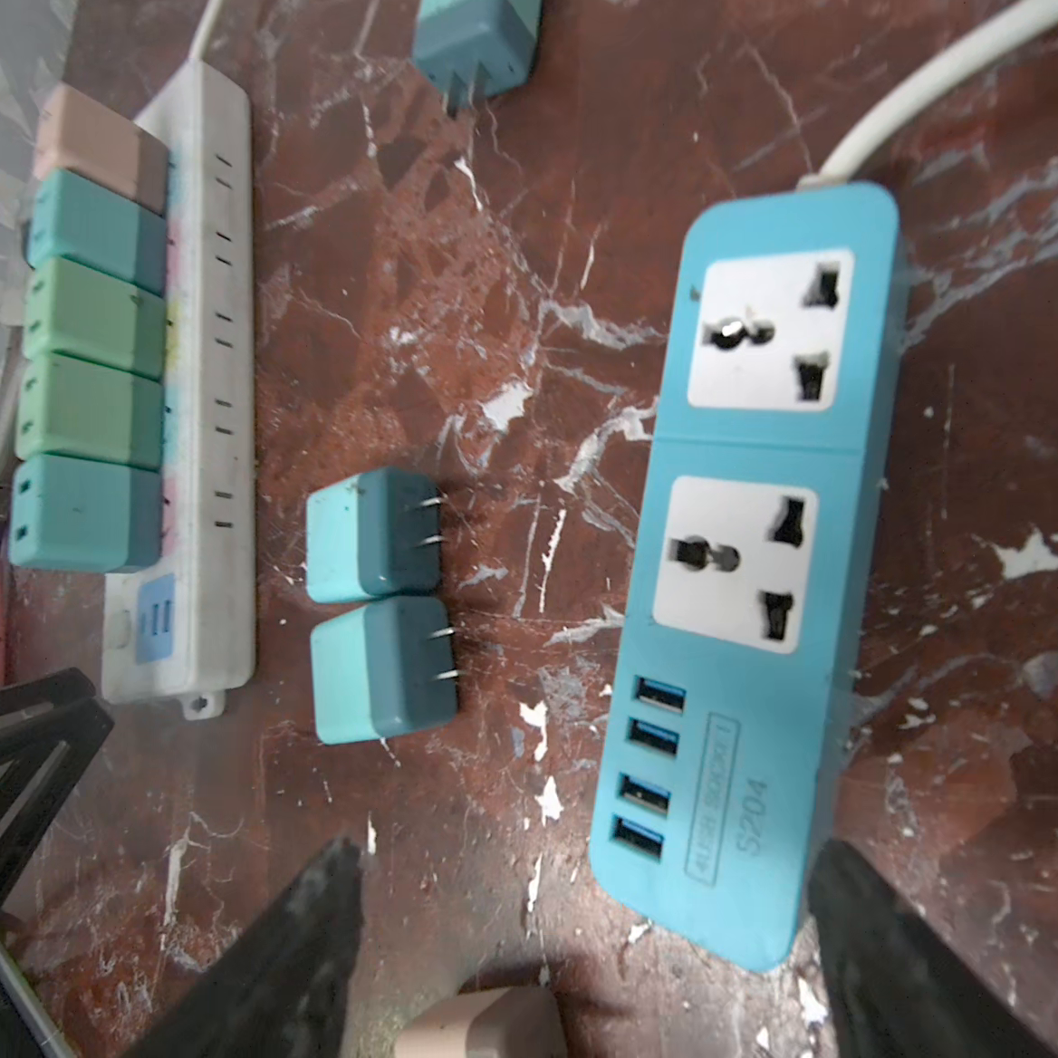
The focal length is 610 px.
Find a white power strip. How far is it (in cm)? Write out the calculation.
Pixel: (180, 610)
Edge pixels: (177, 699), (201, 61)
Apparent size = sqrt((201 - 177)**2 + (699 - 61)**2) = 638 px
True size ~ 29.9 cm
Distance = focal length * true size / apparent size = 610 * 29.9 / 638 = 28.6 cm
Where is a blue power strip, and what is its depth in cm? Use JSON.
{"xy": [784, 342], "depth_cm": 13.9}
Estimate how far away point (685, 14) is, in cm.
20.0
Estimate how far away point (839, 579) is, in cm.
12.7
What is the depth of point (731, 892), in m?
0.131
